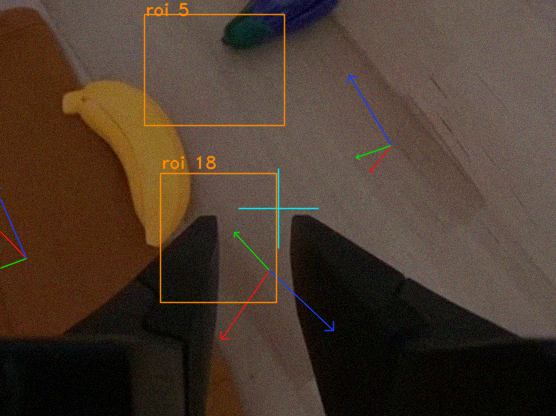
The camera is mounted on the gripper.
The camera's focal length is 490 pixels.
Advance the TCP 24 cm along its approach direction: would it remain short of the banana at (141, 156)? No.
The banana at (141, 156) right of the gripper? No.
